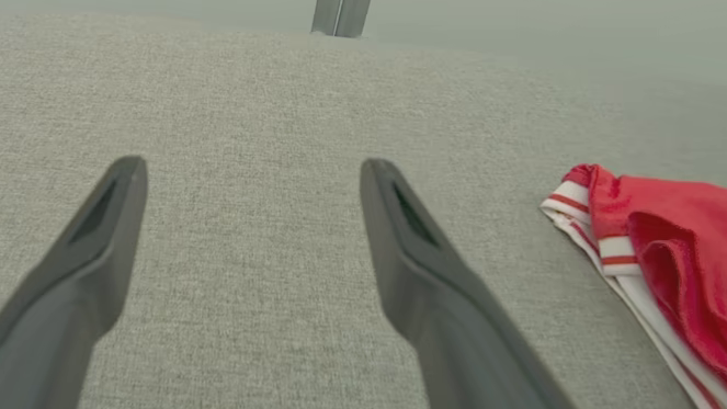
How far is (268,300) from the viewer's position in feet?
0.692

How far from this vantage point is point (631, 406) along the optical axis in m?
0.224

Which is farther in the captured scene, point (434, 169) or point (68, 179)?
point (434, 169)

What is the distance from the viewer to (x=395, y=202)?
3.84 inches

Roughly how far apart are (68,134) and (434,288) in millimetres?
238

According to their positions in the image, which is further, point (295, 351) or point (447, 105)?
point (447, 105)

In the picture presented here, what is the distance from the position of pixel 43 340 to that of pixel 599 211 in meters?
0.263

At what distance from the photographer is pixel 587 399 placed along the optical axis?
221mm

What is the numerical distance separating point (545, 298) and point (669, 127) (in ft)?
0.724

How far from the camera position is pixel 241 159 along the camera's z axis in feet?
0.881

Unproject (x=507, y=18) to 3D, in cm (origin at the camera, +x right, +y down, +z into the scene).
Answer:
(19.7, -26.0, 77.5)

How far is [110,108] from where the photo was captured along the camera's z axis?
277mm

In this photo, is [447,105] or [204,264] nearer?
[204,264]

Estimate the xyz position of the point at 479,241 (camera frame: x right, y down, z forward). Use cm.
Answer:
(5.2, 1.6, 26.5)

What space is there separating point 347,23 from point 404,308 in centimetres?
70.7

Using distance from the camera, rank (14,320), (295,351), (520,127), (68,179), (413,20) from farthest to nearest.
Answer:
(413,20)
(520,127)
(68,179)
(295,351)
(14,320)

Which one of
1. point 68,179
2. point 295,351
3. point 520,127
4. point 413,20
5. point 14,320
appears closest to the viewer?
point 14,320

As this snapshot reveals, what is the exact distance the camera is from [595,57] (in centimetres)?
83.9

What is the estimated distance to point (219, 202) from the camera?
242mm

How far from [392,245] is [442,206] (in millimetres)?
189

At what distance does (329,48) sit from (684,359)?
28.4 cm

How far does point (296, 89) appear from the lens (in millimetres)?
336

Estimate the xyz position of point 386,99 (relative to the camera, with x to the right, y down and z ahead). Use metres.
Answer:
(0.015, -0.068, 0.348)
